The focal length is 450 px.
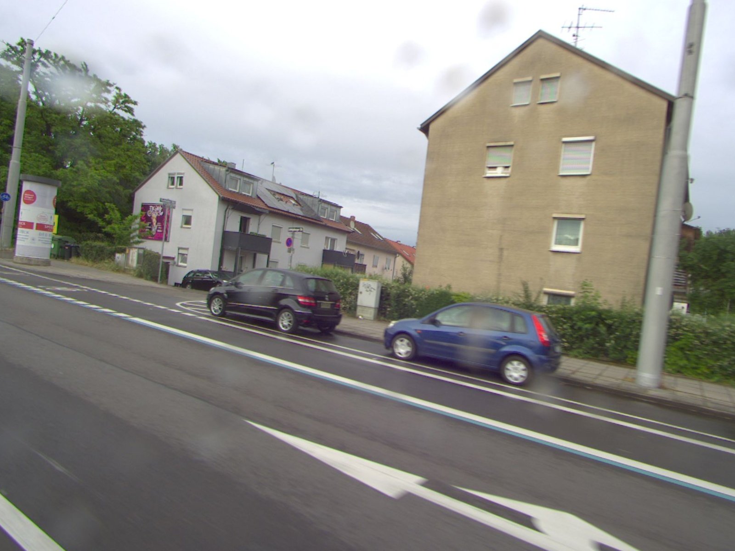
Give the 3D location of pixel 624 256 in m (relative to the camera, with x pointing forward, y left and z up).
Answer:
(14.97, -8.76, 0.63)

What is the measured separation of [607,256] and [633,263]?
2.83 feet

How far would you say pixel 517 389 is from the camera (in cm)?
835

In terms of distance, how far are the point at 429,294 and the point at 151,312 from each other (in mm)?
8668

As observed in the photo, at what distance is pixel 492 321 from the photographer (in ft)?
30.3

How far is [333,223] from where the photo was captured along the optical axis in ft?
142

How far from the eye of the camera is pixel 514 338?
28.2 feet

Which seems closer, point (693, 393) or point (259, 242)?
point (693, 393)

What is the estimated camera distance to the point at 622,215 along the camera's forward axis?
15099 millimetres

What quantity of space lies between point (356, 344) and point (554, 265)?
8.76 metres

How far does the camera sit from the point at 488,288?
1782 cm

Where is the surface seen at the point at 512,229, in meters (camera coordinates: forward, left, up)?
(17.37, -5.67, 1.71)

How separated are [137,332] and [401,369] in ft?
17.7

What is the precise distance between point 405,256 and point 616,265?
50.0 m

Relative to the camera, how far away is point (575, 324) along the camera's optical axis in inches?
513

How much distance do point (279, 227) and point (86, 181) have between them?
1357cm

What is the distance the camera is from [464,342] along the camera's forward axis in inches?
357

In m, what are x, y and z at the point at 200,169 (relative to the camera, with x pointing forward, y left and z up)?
(33.86, 12.00, 7.37)

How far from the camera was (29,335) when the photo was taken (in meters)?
7.82

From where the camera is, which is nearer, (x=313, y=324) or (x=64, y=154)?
(x=313, y=324)

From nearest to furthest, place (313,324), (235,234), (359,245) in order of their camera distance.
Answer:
(313,324) < (235,234) < (359,245)

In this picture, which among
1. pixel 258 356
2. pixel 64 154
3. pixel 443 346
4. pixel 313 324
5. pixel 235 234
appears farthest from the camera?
pixel 64 154

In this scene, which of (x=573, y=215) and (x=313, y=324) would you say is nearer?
(x=313, y=324)
